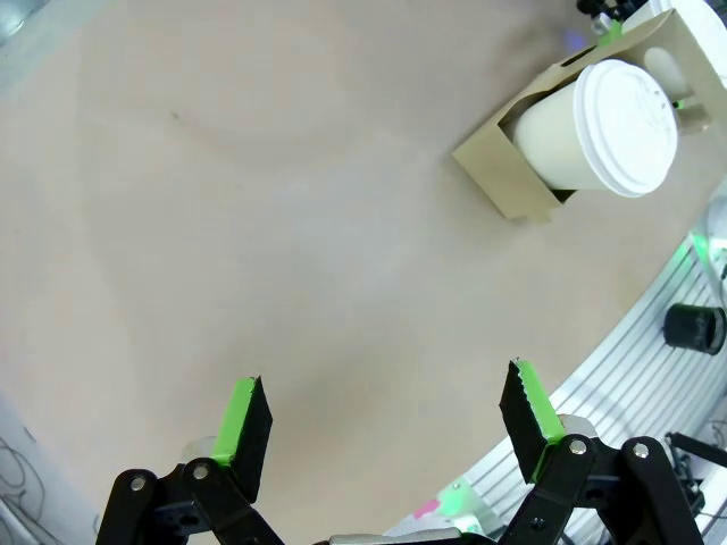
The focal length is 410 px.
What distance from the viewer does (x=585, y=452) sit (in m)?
0.088

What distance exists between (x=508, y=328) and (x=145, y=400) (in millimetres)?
347

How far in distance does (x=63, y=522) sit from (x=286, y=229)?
1.426 feet

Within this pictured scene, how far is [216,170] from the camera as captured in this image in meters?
0.335

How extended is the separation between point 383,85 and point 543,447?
34.6 centimetres

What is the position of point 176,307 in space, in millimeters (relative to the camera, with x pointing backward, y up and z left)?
(-332, -25, 161)

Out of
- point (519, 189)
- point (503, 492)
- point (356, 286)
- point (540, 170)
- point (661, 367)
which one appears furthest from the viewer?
point (661, 367)

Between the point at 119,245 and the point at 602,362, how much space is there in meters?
0.664

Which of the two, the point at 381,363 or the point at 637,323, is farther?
the point at 637,323

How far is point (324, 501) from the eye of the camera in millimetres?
354

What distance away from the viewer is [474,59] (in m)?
0.370

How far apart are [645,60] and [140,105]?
1.371 feet

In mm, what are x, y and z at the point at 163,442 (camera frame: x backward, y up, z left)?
(-330, -152, 185)

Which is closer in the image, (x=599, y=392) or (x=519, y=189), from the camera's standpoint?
(x=519, y=189)

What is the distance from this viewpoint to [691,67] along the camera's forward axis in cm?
18.4

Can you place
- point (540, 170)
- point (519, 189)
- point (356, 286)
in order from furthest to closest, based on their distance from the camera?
point (356, 286)
point (519, 189)
point (540, 170)

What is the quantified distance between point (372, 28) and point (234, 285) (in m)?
0.277

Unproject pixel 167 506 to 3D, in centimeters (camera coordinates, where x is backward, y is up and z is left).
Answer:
(-8.3, -5.6, 4.8)

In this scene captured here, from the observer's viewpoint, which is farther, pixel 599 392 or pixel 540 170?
pixel 599 392

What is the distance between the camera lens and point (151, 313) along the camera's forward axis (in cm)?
32.8

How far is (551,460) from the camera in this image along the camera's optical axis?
87mm

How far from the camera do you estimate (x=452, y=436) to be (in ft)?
1.225

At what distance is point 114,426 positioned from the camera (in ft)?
1.056
